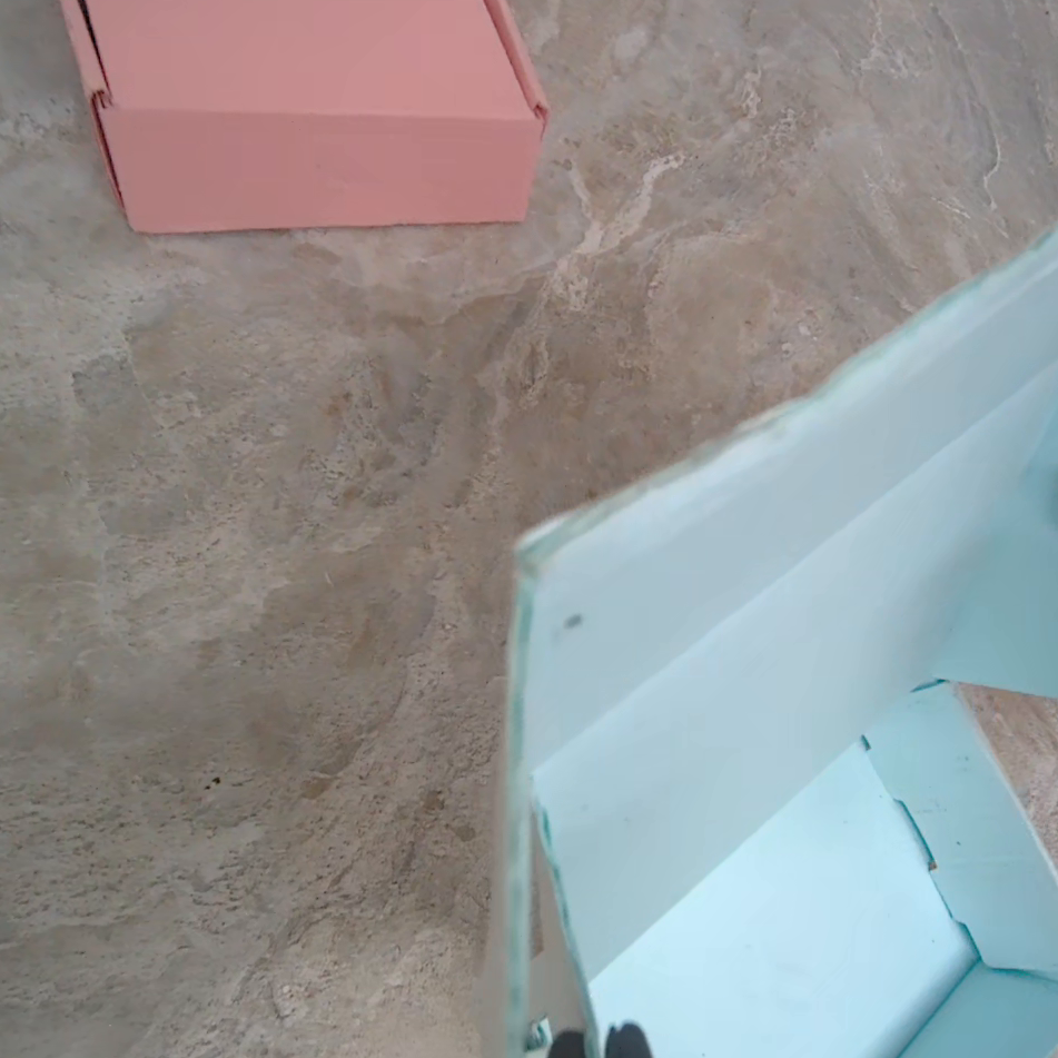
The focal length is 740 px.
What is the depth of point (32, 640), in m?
0.211
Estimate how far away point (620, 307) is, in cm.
32.3
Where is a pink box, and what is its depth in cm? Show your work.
Position in the image: (312, 80)
Edge pixels: (83, 81), (536, 81)
Span in the image = 536 - 83 = 453 px
Real span ≈ 15.2 cm
Distance from the camera = focal length * real span / span in the image = 740 * 15.2 / 453 = 24.8 cm
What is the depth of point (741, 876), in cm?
24.1
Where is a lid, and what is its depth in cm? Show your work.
Position in the image: (237, 20)
Edge pixels: (87, 15), (494, 24)
Span in the image = sqrt((494 - 87)^2 + (24 - 15)^2) = 407 px
Real span ≈ 14.0 cm
Distance from the camera = focal length * real span / span in the image = 740 * 14.0 / 407 = 25.5 cm
